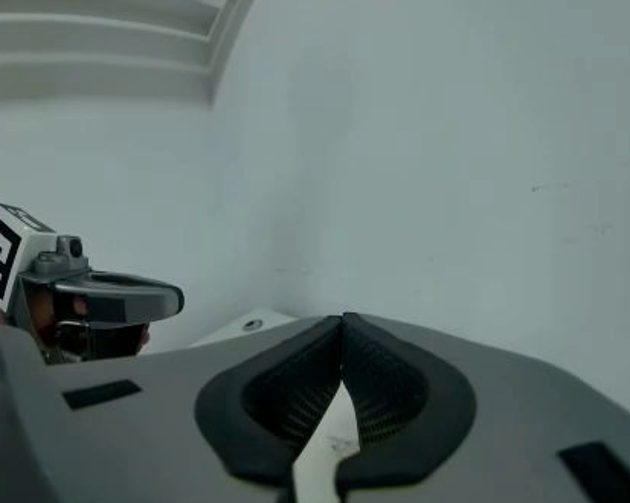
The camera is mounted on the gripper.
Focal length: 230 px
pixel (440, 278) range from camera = 47 centimetres.
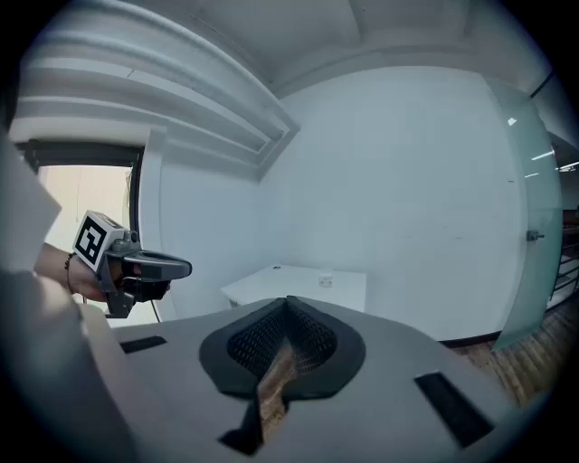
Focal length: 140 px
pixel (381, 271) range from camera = 88 centimetres.
